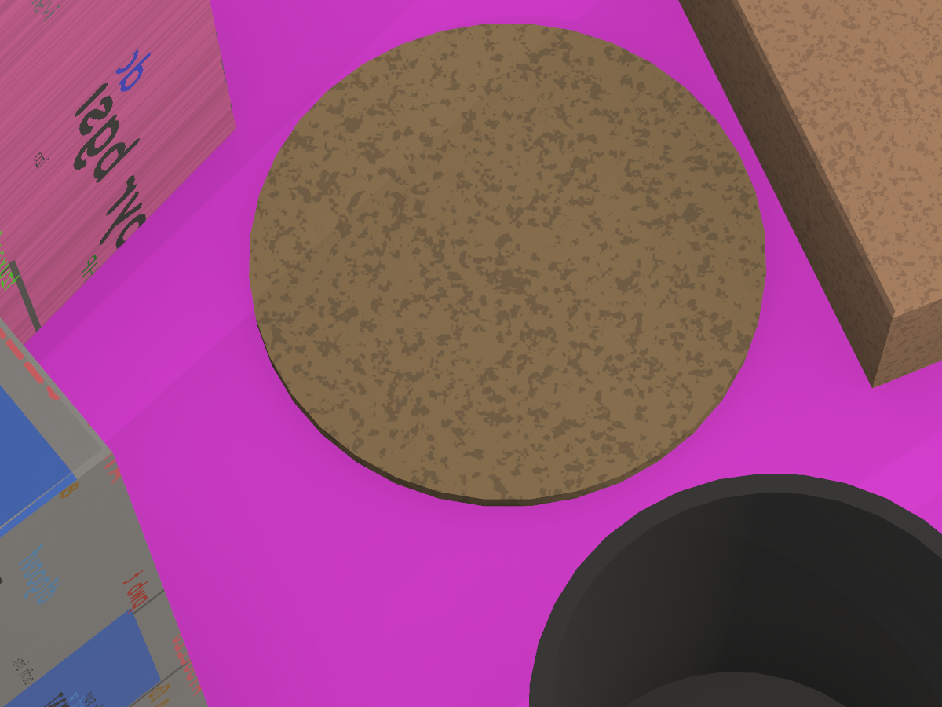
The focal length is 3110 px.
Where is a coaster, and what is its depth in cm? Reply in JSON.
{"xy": [507, 264], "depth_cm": 58.5}
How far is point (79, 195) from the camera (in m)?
0.561
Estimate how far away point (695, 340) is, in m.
0.579
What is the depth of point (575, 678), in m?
0.496
